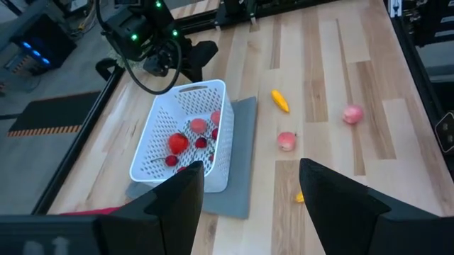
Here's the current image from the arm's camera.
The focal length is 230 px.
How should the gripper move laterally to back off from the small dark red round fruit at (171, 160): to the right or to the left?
Right
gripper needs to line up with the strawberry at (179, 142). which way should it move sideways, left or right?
Left
